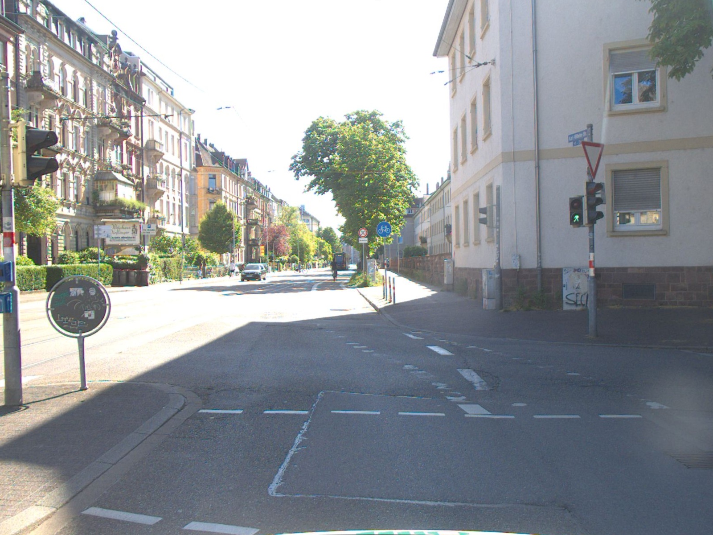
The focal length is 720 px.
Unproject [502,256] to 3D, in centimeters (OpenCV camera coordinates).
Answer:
(408, -31, 2000)

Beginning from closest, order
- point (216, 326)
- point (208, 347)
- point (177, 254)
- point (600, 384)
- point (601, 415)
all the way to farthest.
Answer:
point (601, 415) < point (600, 384) < point (208, 347) < point (216, 326) < point (177, 254)

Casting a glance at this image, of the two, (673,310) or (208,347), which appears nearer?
(208,347)

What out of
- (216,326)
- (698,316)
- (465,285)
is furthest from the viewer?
(465,285)

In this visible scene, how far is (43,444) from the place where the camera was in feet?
20.0

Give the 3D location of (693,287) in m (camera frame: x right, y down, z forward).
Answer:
(8.42, 0.48, 17.78)

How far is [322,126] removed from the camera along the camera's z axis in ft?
195

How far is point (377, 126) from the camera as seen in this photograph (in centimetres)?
5934

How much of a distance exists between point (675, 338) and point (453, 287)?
17584mm

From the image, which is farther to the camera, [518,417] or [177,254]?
[177,254]

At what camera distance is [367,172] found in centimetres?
4908

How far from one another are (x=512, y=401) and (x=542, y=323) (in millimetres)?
8902

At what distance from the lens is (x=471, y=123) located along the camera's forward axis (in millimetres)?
25014

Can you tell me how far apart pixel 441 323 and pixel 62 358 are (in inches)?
372

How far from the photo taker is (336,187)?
5576cm

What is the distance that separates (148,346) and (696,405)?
9587mm

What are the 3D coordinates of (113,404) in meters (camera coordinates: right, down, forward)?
(-2.56, 1.37, 7.66)

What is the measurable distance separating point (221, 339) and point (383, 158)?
3513 cm

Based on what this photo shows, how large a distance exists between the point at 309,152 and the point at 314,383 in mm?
49417

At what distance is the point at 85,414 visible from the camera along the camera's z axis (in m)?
7.21

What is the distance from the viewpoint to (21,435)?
21.1 feet

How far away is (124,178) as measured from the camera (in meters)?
66.1

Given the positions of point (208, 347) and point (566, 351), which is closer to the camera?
point (566, 351)
